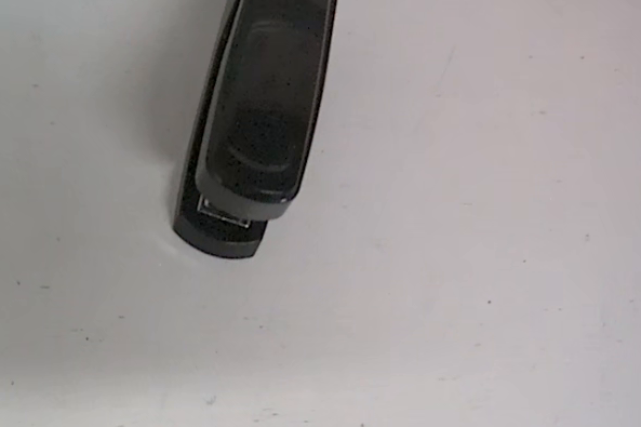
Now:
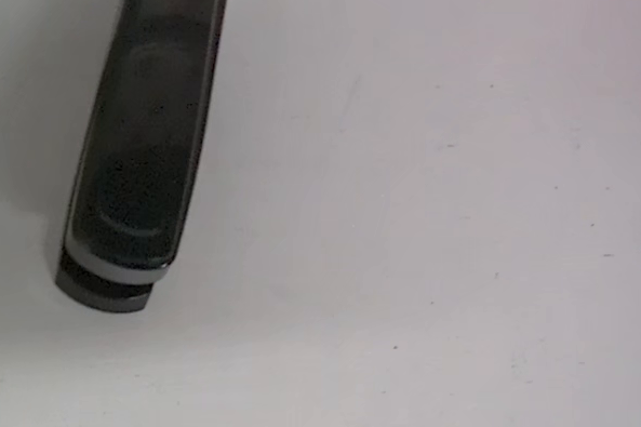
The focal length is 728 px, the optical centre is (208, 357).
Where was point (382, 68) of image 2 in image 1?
[478, 39]
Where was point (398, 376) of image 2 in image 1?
[493, 331]
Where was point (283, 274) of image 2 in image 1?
[384, 229]
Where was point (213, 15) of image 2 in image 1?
out of view
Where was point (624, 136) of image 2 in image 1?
out of view
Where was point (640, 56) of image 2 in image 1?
out of view
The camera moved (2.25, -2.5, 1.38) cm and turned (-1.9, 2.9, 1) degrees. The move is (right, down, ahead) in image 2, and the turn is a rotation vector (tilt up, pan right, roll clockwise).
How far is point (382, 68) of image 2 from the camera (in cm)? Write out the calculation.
In image 1: (478, 39)
Lens distortion: small, but non-square pixels can throw off triangulation
Estimated depth ≈ 25.1 cm
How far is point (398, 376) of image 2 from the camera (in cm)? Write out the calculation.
In image 1: (493, 331)
Lens distortion: small
With the camera's turn undone = (493, 331) rotated by (1.9, -2.9, -1) degrees = (451, 303)
Shift in y = 303 - 376 = -73 px
Pixels from centre = 303 - 357 = -54 px
Depth = (focal length * move down - pixels from centre * move ahead) / shift = (728 * (-2.5) - (-54) * 1.38) / (-73) = (-1820 - (-74.52)) / (-73) = -1745.48 / (-73) = 23.9 cm
